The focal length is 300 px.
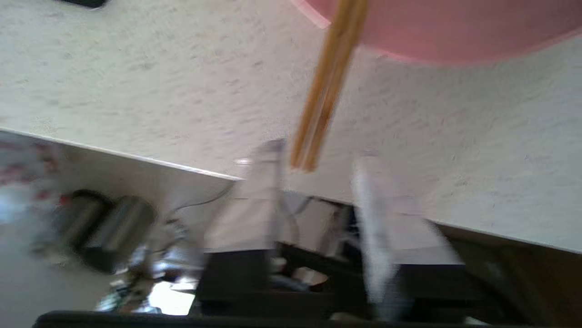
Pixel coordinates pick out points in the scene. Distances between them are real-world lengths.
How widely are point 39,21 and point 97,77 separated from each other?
0.126 feet

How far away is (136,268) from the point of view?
1.51 meters

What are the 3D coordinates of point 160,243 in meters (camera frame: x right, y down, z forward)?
(-0.648, 0.369, 1.436)

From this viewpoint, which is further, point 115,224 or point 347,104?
point 115,224

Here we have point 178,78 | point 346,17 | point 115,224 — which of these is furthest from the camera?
point 115,224

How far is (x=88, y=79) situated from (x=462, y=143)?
0.25 metres

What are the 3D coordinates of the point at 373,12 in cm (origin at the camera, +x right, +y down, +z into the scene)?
(4.0, -7.6, 14.4)

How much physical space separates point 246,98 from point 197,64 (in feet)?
0.11

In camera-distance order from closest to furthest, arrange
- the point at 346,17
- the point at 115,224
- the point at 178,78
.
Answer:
the point at 346,17
the point at 178,78
the point at 115,224

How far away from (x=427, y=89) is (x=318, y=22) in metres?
0.08

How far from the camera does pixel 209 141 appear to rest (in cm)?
20.8

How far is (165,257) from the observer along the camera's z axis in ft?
4.86

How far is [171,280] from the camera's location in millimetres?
1557

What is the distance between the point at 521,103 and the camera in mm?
179

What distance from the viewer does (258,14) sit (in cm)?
15.7

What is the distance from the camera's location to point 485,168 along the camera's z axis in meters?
0.21

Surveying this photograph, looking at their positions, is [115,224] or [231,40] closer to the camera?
[231,40]

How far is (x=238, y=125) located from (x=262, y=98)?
0.086ft

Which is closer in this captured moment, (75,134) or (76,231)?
(75,134)

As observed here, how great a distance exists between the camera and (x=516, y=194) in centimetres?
22.0

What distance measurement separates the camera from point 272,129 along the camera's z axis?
0.20 meters

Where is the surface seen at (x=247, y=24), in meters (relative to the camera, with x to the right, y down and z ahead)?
(-0.025, -0.078, 0.160)

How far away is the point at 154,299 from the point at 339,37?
180.7 centimetres
